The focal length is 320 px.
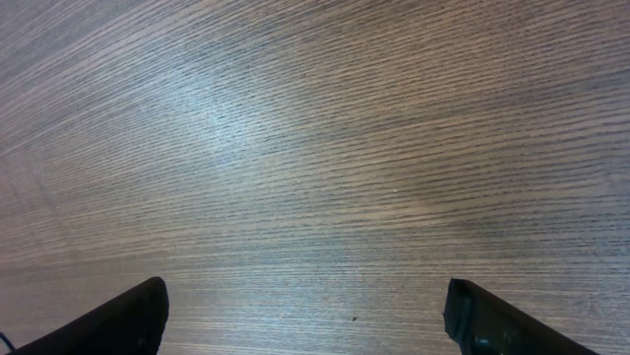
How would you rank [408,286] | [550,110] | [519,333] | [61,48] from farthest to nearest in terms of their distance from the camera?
[61,48]
[408,286]
[550,110]
[519,333]

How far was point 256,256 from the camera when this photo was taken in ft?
0.670

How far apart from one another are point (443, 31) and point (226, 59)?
11.0cm

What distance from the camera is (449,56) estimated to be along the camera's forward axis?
0.457 ft

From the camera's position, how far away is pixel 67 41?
21.0 cm

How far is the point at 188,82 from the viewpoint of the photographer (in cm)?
18.7

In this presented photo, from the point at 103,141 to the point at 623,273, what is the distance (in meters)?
0.302

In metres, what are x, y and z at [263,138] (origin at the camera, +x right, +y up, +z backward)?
(-0.027, 0.021, -0.180)

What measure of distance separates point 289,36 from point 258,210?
99mm

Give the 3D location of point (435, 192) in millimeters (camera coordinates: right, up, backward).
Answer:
(61, -8, -157)

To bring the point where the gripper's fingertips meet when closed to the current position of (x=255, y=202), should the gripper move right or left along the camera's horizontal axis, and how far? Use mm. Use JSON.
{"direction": "left", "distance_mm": 34}

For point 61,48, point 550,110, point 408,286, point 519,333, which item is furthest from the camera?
point 61,48

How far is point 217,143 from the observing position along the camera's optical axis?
19.1 centimetres

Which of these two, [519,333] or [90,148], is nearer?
[519,333]

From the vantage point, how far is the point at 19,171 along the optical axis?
0.264m

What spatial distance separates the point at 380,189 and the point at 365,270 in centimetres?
4.9

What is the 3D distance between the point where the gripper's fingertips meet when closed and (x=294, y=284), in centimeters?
11.0

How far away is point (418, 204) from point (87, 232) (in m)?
0.255

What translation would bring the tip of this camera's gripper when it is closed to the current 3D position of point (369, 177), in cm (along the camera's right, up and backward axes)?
(3.0, 3.5, -7.1)

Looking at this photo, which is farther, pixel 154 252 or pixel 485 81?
pixel 154 252

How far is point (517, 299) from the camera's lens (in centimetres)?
15.7

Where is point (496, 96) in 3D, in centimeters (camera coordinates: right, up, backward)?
(8.0, 3.5, -13.7)

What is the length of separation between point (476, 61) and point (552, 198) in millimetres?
69

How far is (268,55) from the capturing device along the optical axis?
0.167m

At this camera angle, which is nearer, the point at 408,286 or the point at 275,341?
the point at 408,286

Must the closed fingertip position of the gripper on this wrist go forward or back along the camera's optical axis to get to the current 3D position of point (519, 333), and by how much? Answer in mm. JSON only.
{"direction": "back", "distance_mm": 30}

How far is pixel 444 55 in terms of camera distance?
0.459 feet
